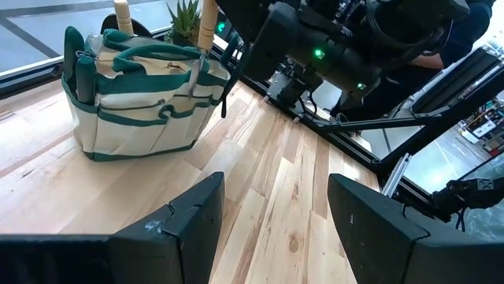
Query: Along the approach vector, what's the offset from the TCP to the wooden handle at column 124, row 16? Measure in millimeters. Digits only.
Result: 264
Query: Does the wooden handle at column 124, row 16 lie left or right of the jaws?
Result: left
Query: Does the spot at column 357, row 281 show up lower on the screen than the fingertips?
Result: yes
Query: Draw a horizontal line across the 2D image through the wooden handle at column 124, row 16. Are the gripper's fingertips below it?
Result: yes
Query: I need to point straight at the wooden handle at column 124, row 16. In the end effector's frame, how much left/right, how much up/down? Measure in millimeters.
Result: left: 177, then up: 99
